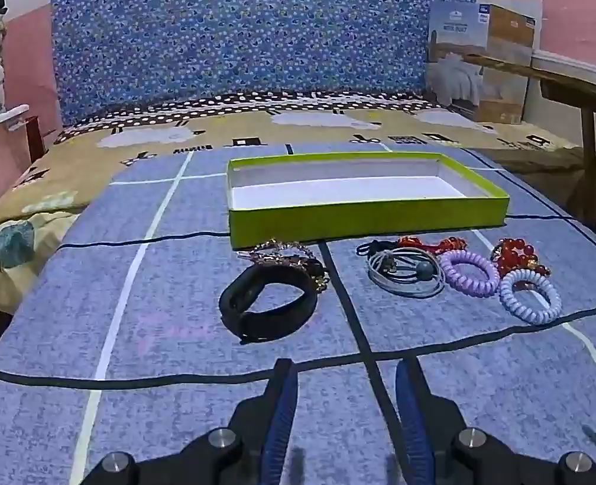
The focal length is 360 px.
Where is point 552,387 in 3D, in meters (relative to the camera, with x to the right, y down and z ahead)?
(0.144, 0.081, 0.158)

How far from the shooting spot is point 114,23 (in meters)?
1.16

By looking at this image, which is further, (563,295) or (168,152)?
(168,152)

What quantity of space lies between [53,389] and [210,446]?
0.16 m

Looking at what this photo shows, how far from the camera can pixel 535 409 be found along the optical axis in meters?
0.15

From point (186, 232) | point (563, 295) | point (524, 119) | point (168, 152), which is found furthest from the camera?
point (524, 119)

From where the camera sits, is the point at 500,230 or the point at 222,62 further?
the point at 222,62

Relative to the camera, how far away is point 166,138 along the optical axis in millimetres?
941

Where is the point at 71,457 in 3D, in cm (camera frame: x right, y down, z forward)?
(-11.7, 10.0, 13.1)

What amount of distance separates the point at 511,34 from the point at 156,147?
1357 mm

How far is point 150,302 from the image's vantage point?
23.8 centimetres

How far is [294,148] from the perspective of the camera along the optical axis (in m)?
0.56

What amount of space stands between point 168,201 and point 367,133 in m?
0.72

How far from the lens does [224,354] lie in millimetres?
198

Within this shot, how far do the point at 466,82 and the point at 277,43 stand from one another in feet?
2.62

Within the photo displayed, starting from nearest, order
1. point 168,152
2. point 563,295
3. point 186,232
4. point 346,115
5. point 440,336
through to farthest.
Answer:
point 440,336, point 563,295, point 186,232, point 168,152, point 346,115

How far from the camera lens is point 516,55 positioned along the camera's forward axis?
1.16m

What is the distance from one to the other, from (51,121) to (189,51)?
66.2cm

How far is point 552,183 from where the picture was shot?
2.484 feet

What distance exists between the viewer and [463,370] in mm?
178

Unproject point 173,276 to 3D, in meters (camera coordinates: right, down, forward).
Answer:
(-0.096, 0.025, 0.266)

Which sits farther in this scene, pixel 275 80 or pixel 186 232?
pixel 275 80

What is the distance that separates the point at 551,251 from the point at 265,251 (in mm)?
274
